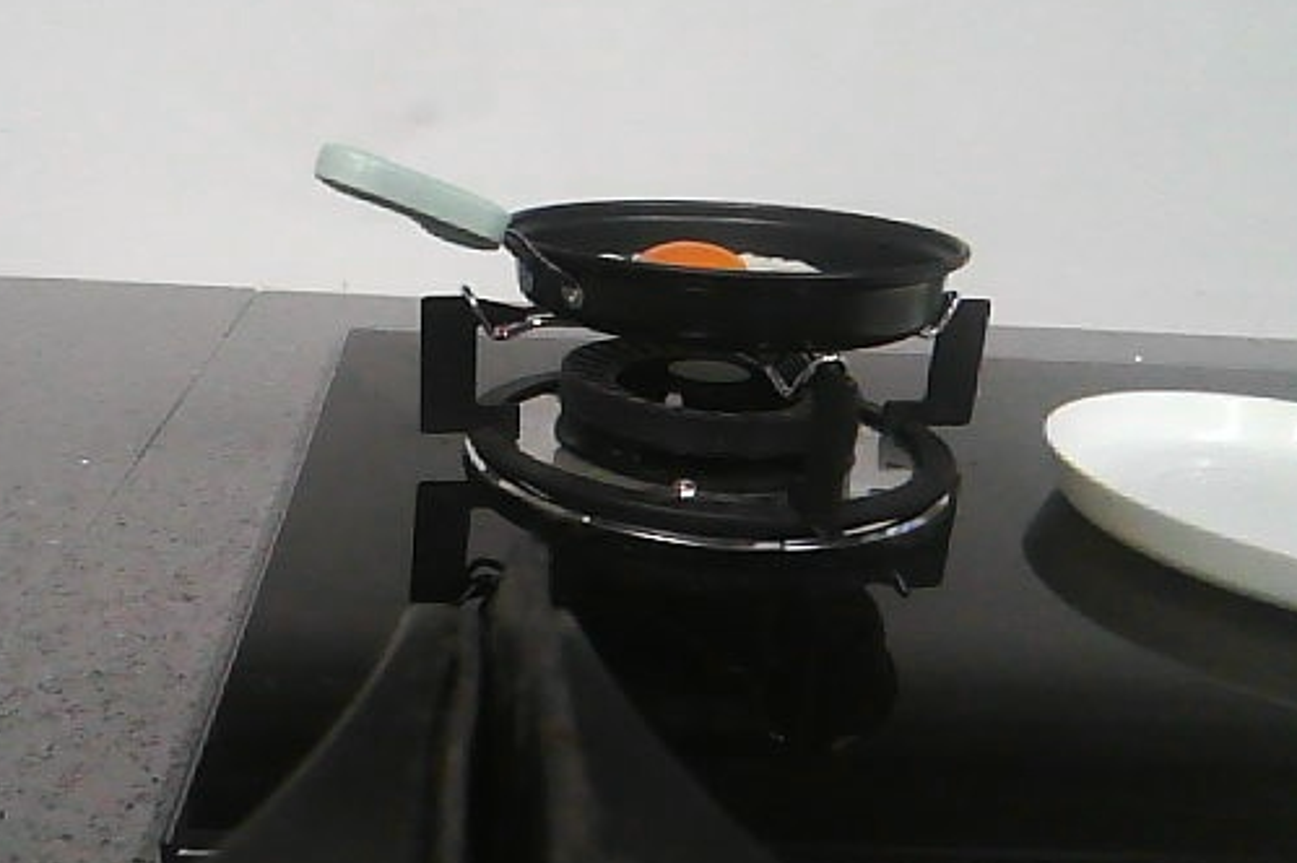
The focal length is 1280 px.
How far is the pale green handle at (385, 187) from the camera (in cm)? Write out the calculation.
Physical size ≈ 6.1 cm
Edges: (318, 161), (502, 234)
Apparent size = √((502 - 318)² + (234 - 161)²) = 198 px
Depth = focal length × physical size / apparent size = 1280 × 6.1 / 198 = 39.4 cm
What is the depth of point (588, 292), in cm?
40.8
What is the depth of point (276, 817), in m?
0.080
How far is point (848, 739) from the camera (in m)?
0.305
